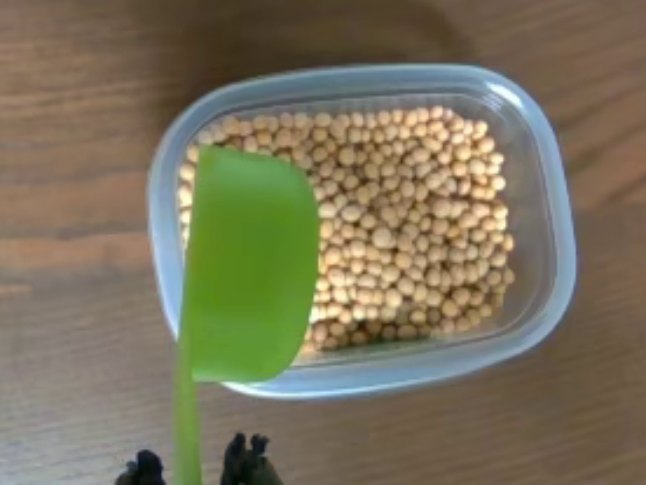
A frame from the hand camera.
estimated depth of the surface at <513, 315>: 31.3 cm
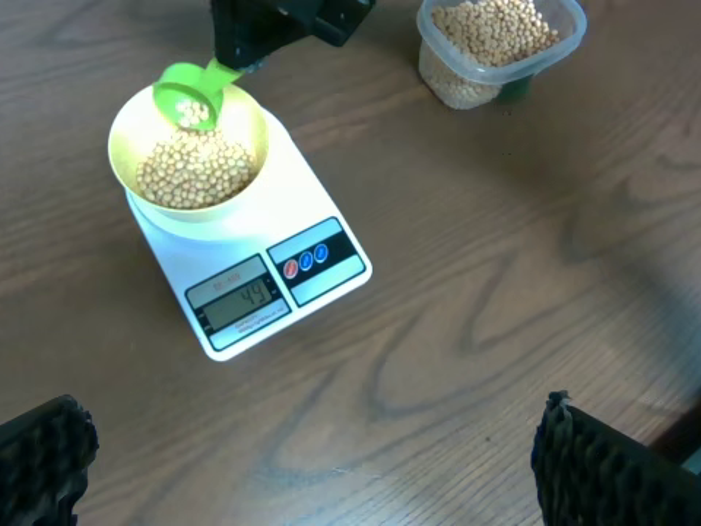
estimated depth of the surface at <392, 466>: 35.6 cm
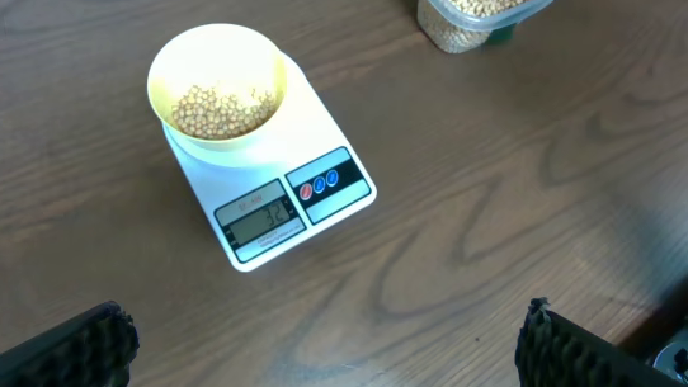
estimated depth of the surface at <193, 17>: 46.5 cm
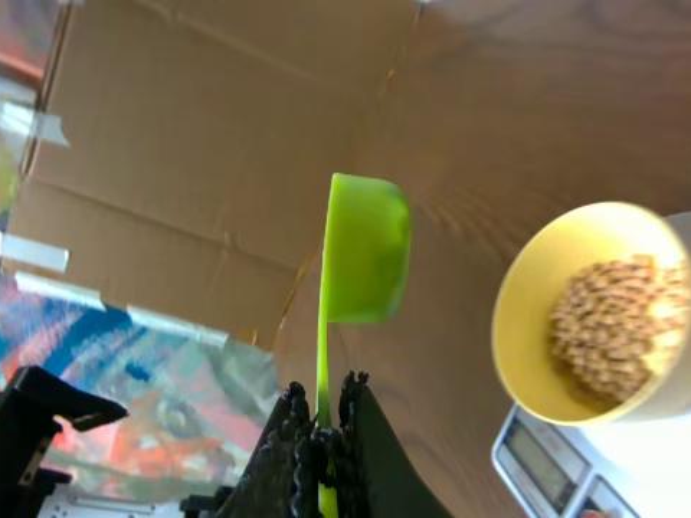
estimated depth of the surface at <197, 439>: 114.2 cm
